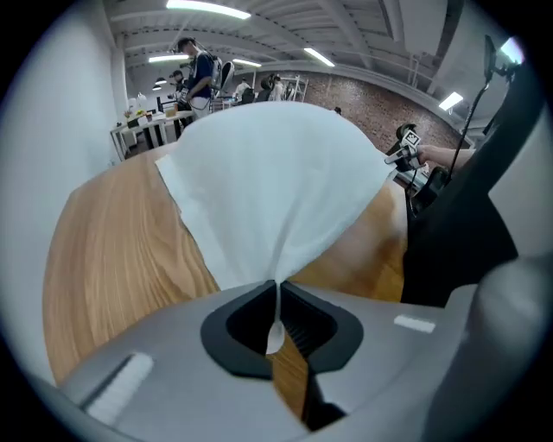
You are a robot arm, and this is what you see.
Estimate depth: pixel column 321, row 102. Give it in meters. Roughly is fine.

The depth is 3.46 m.

Say whether pixel column 173, row 117 sits closer to the lens than pixel column 177, row 173 does. Answer yes or no.

No.

Distance between pixel column 177, row 173 and pixel column 173, row 117 please
Give it in meters. Roughly is fine.

It's about 1.64 m.

